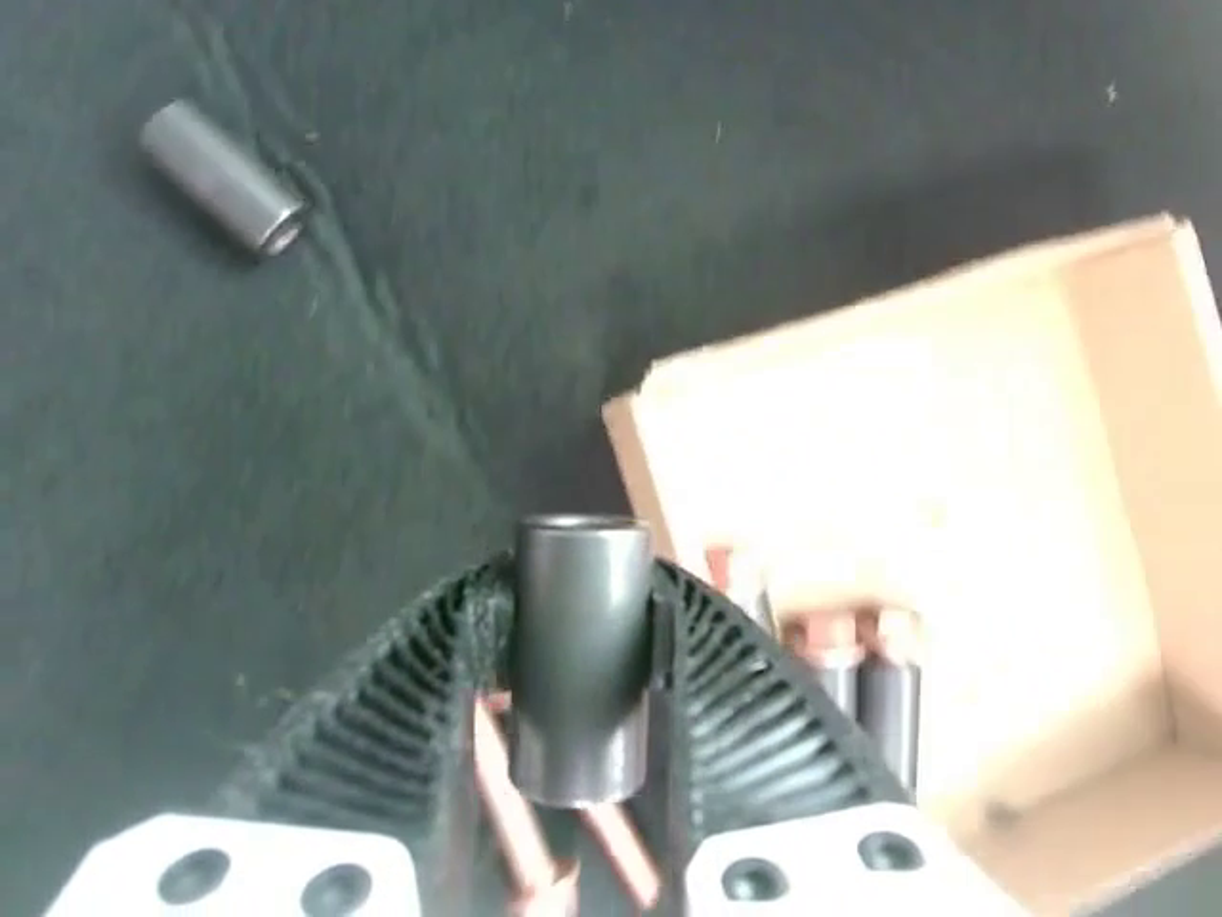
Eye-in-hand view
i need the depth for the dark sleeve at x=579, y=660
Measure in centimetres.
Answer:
roughly 11.9 centimetres
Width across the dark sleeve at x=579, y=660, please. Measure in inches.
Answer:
roughly 0.8 inches
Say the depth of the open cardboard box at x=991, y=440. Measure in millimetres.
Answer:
roughly 277 millimetres
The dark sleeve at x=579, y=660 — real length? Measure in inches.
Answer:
roughly 1.6 inches
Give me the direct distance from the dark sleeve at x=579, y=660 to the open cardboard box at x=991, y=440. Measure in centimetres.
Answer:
roughly 20.6 centimetres
